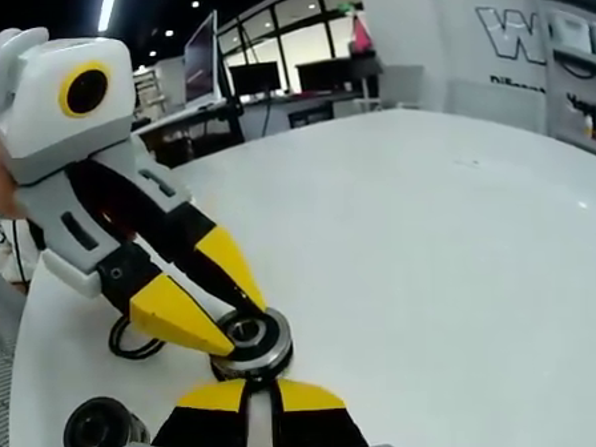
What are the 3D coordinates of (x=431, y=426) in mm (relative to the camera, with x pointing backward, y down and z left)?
(-88, 85, -62)

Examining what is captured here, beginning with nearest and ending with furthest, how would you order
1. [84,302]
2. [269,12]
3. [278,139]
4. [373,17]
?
[84,302]
[278,139]
[373,17]
[269,12]

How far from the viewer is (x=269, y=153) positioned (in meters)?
0.527

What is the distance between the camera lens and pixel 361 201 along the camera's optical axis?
28.9 cm

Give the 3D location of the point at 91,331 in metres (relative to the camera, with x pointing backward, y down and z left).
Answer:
(-0.152, 0.078, 0.148)

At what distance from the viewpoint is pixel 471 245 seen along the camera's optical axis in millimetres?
199

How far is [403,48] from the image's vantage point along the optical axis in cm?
187.9

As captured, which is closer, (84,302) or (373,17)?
(84,302)

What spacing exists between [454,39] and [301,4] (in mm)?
2305

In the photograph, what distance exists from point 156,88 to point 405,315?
4.977 meters

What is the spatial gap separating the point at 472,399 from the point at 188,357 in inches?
5.97

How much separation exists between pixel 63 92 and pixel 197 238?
0.312ft

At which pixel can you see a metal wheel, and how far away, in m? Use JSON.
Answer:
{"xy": [253, 339], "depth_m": 0.121}

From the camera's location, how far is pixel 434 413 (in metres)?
0.094

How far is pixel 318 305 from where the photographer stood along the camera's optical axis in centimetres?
16.6

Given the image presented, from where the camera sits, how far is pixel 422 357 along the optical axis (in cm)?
12.2

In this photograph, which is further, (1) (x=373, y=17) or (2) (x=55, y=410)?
(1) (x=373, y=17)

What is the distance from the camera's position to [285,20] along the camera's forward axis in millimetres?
3238
